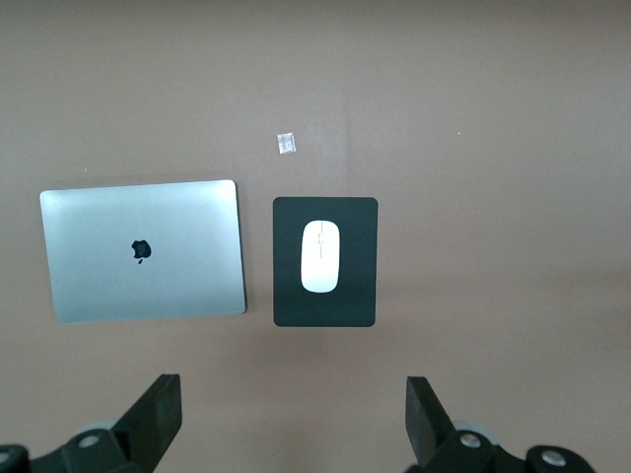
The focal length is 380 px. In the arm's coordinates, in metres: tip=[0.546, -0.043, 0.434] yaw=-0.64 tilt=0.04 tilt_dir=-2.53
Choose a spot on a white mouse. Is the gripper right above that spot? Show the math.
White mouse: at (320, 234)
Where the gripper would land: (316, 243)
Gap right in the image ~ 0.008 m
Gap up in the image ~ 0.016 m
Image right, in the arm's axes = (cos(yaw), sin(yaw)) = (cos(-0.64), sin(-0.64)) = (0.802, -0.597)
Image up, in the arm's axes = (-sin(yaw), cos(yaw)) = (0.597, 0.802)
Move = gap right * image right + gap up * image up = 0.008 * (0.802, -0.597) + 0.016 * (0.597, 0.802) = (0.016, 0.008) m
Goal = tip + move = (0.546, -0.043) + (0.016, 0.008) = (0.562, -0.035) m
Length of the move = sqrt(0.016**2 + 0.008**2) = 0.018 m
Lined up (within 0.02 m)? 0.018 < 0.02, so yes
